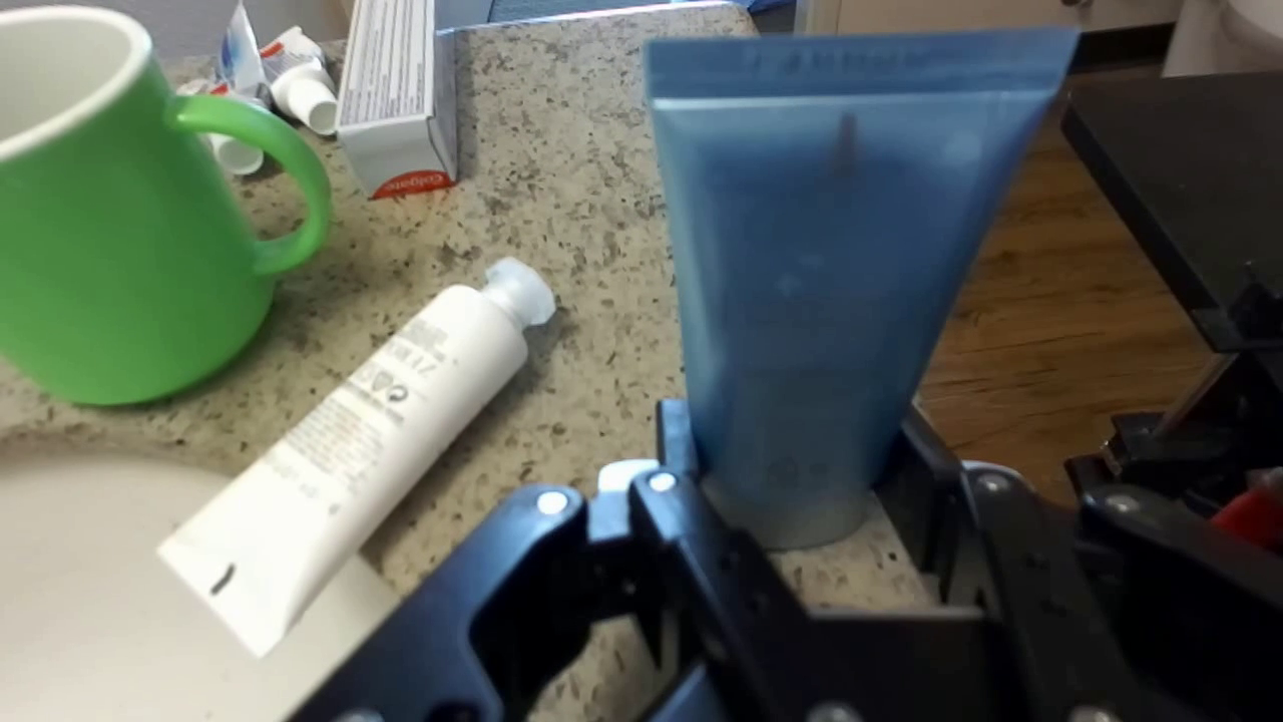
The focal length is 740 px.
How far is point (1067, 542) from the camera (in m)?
0.11
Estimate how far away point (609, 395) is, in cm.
21.1
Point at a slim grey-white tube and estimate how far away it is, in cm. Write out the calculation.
Location: (360, 441)
Endpoints: (206, 605), (547, 285)
Apparent size = √((547 - 206)² + (605 - 285)²) = 468 px
Physical size ≈ 11.3 cm
Depth = focal length · physical size / apparent size = 740 · 11.3 / 468 = 17.9 cm
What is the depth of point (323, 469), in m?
0.17
